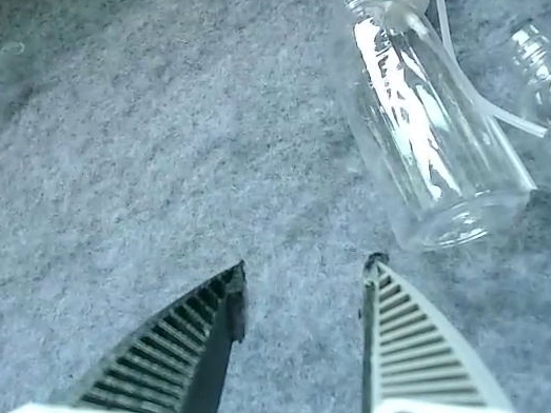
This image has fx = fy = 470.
The difference in camera distance, the spot at pixel column 173, row 222 minus the spot at pixel column 496, row 397, is 11.9cm.
The difference in camera distance, the spot at pixel column 78, row 63 minus the spot at pixel column 550, row 356, is 11.4cm.
The difference in camera distance, the spot at pixel column 244, row 80 minus the spot at pixel column 463, row 103, is 6.1cm.
